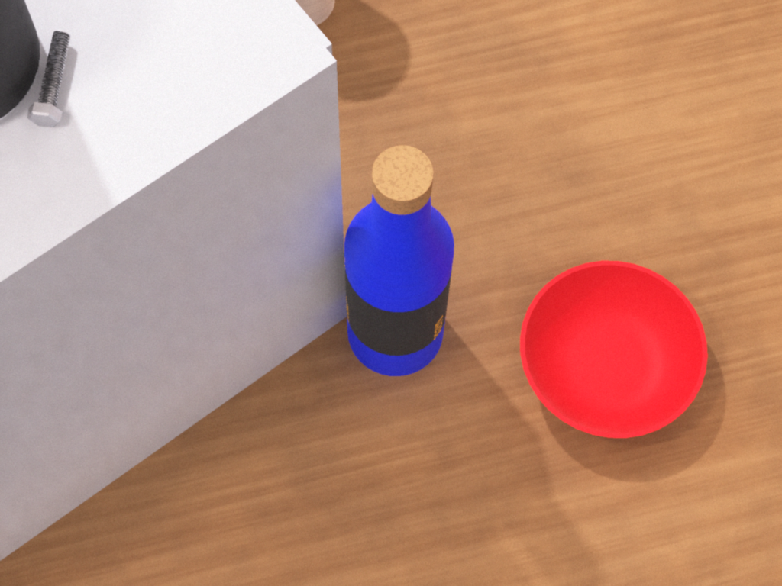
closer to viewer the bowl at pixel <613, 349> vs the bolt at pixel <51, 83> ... the bolt
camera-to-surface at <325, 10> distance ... 104.9 cm
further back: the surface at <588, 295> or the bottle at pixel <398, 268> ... the surface at <588, 295>
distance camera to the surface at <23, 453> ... 81.4 cm
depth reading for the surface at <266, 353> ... 94.1 cm
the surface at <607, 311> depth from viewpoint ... 98.4 cm
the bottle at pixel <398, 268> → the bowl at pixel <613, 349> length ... 20.8 cm
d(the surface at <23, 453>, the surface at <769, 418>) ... 45.0 cm
